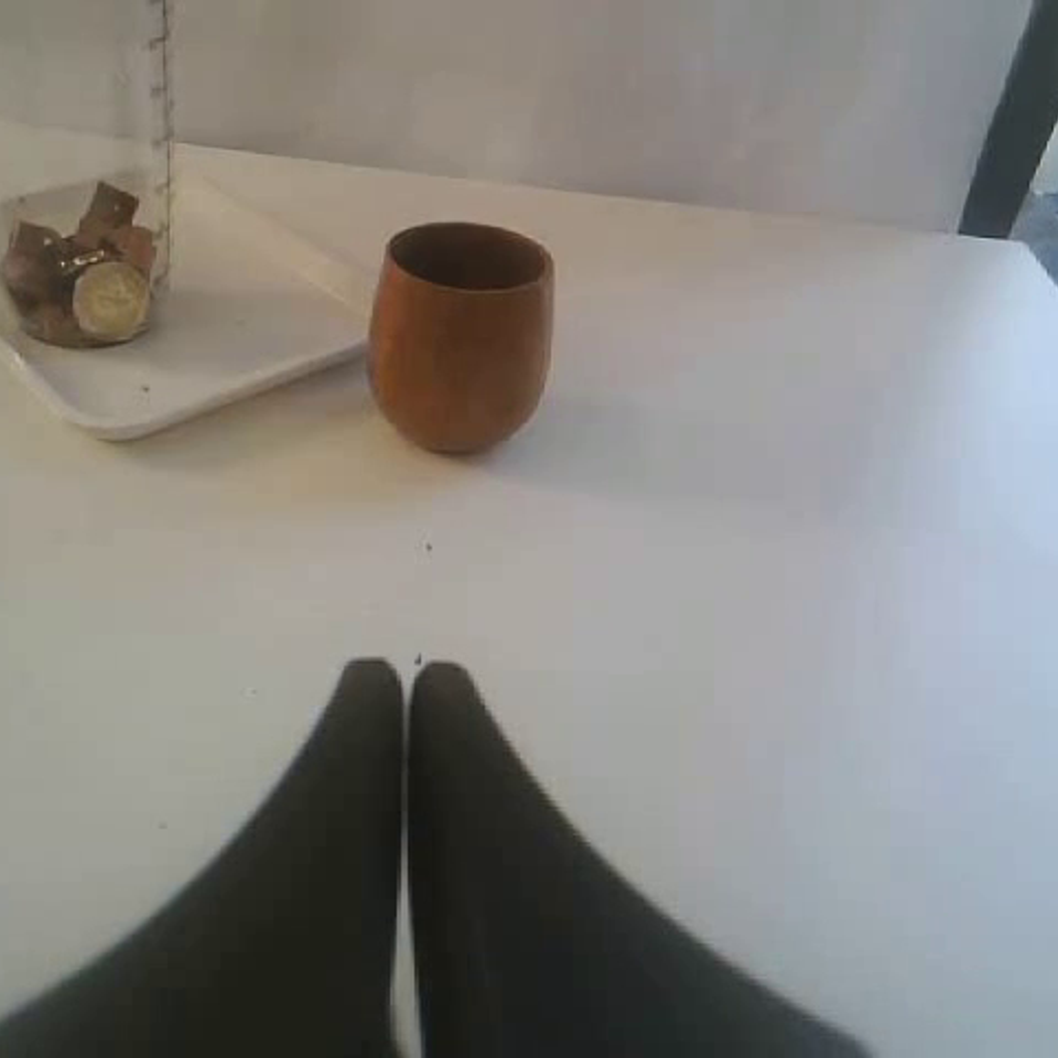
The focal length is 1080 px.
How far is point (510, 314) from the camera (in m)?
0.399
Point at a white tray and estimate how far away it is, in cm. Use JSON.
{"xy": [261, 309], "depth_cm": 53.9}
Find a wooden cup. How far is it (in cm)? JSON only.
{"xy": [463, 309], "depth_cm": 39.5}
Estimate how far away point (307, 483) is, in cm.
42.3
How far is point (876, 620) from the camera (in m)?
0.379
